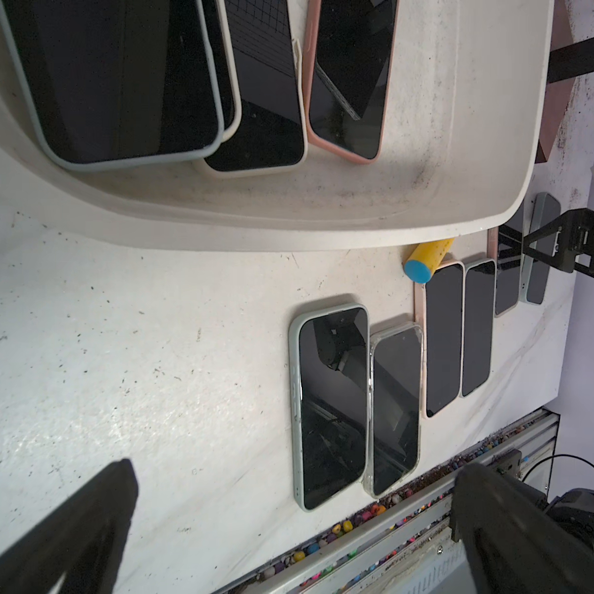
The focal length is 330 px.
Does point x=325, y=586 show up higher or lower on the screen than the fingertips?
In the photo, point x=325, y=586 appears lower than the fingertips.

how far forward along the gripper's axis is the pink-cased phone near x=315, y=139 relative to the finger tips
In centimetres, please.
Estimated 18.1 centimetres.

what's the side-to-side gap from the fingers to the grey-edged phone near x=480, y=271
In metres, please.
Just about 0.211 metres to the right.

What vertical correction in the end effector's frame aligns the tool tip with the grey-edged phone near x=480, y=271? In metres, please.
Move 0.066 metres down.

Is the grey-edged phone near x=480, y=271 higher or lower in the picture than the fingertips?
The grey-edged phone near x=480, y=271 is higher in the picture.

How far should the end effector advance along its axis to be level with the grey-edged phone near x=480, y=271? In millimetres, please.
I'd say 294 millimetres.

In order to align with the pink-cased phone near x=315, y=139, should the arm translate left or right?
Right, no doubt.

